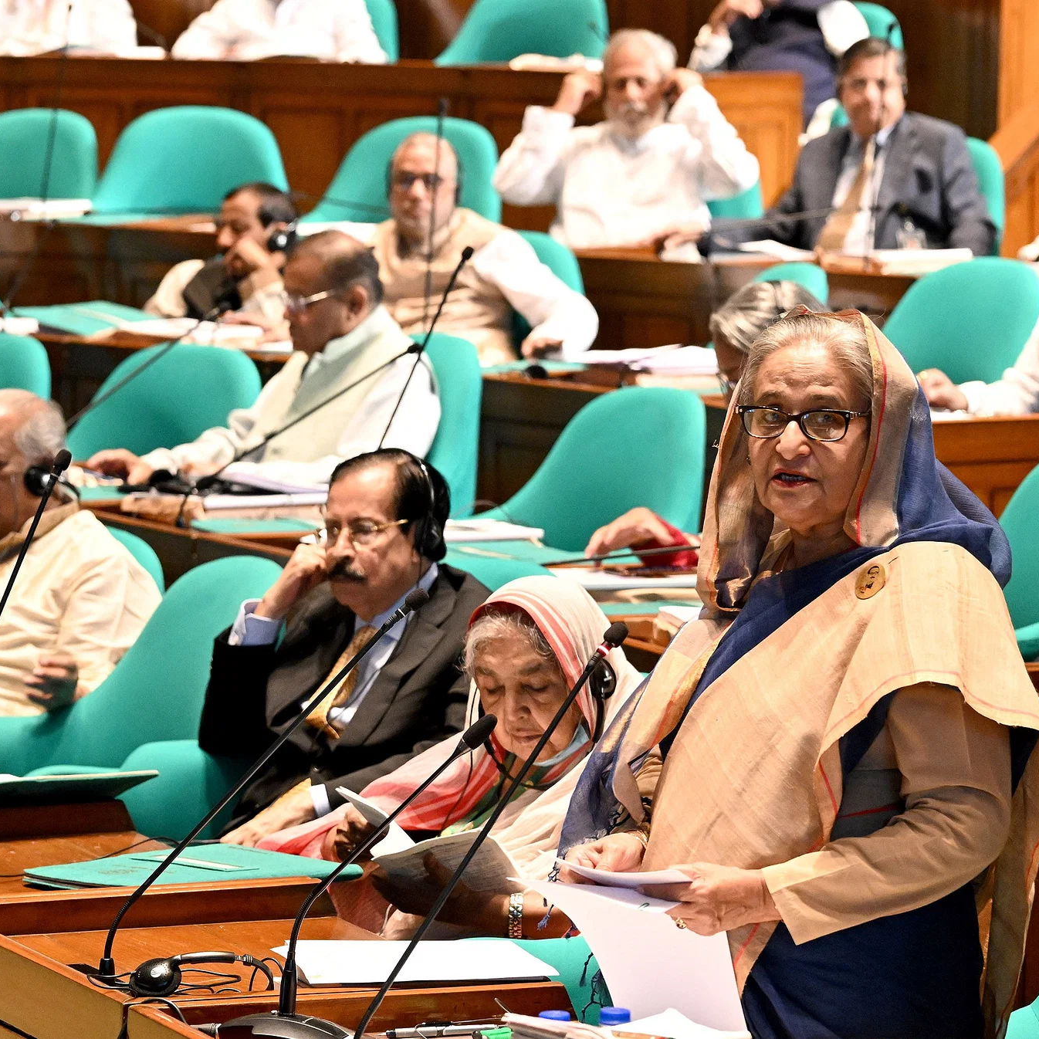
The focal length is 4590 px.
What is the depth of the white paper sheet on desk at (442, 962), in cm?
443.4
